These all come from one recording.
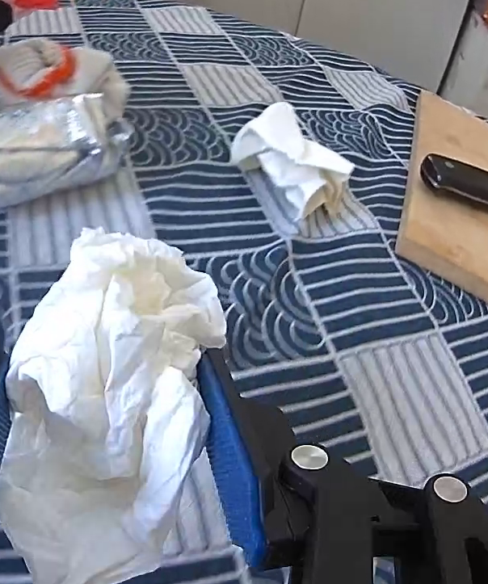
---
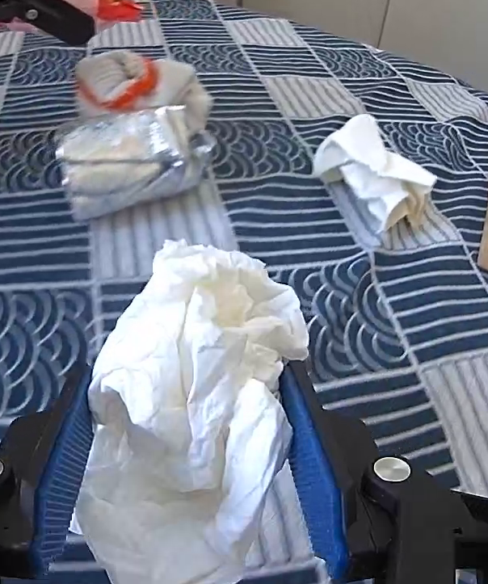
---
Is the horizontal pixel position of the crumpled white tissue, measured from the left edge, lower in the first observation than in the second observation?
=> yes
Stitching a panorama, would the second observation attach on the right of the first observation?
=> no
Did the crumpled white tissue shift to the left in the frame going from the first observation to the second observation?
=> no
